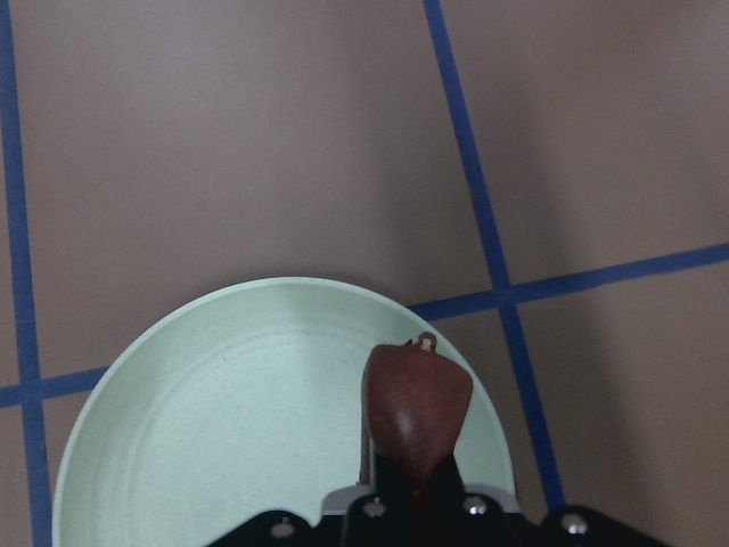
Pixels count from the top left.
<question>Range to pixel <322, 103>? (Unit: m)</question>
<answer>Approximately 0.290m.</answer>
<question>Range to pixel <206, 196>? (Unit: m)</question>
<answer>Approximately 0.277m.</answer>
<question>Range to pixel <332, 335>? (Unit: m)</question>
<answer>Approximately 0.260m.</answer>
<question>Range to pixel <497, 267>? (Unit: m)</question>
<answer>Approximately 0.279m.</answer>
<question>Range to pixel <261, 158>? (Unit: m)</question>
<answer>Approximately 0.282m.</answer>
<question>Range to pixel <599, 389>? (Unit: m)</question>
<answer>Approximately 0.270m.</answer>
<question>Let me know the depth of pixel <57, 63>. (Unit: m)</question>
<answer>Around 0.285m.</answer>
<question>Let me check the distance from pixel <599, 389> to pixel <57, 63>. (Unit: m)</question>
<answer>They're about 0.337m apart.</answer>
